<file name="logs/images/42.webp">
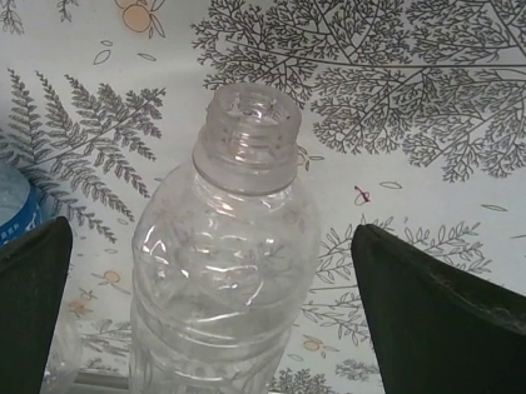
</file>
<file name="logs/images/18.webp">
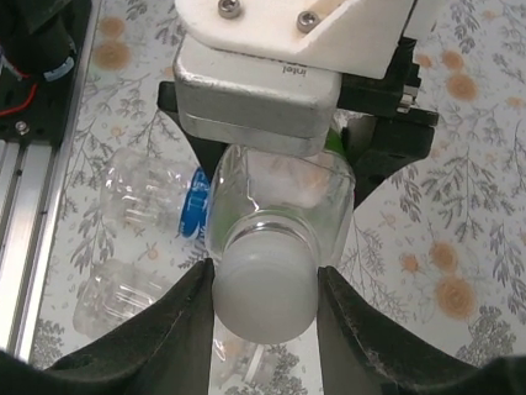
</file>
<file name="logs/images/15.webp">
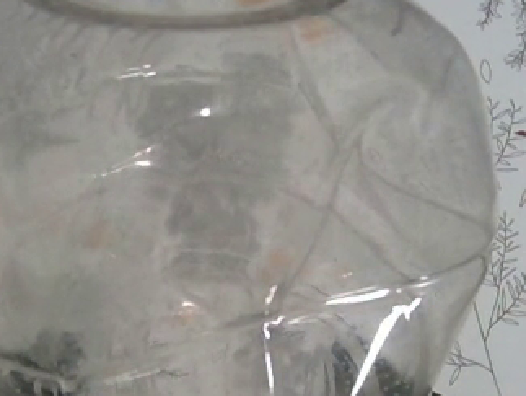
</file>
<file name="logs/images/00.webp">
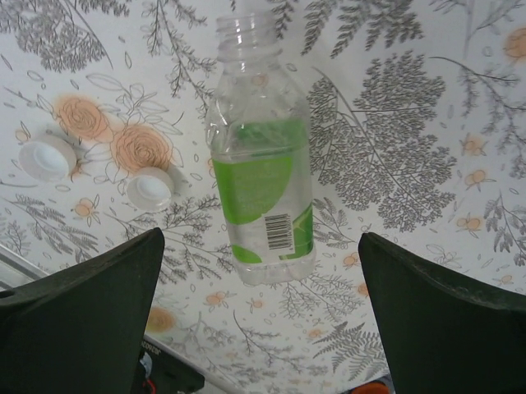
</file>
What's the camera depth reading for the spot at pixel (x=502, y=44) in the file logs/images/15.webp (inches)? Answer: 12.7
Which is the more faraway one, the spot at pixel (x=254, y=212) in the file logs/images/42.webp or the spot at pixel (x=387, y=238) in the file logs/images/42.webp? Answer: spot at pixel (x=254, y=212) in the file logs/images/42.webp
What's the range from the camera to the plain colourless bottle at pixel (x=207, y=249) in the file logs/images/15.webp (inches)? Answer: 12.7
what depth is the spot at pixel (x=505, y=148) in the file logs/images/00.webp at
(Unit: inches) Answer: 9.1
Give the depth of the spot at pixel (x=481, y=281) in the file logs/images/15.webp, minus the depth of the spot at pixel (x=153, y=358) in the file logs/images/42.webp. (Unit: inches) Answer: 4.8
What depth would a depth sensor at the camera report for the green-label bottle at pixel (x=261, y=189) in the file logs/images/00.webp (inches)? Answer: 6.9
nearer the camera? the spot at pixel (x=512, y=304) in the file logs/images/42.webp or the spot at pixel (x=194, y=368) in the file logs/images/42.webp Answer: spot at pixel (x=512, y=304) in the file logs/images/42.webp
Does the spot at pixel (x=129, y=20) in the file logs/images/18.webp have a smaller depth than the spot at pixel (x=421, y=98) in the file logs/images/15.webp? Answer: no
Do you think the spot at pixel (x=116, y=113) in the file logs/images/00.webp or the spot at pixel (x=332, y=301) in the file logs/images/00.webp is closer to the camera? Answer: spot at pixel (x=116, y=113) in the file logs/images/00.webp
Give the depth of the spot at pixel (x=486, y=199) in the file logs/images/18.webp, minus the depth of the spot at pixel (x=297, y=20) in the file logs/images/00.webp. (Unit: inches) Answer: 13.1
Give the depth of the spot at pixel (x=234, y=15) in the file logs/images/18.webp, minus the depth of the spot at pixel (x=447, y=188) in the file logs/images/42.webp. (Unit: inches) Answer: -2.5
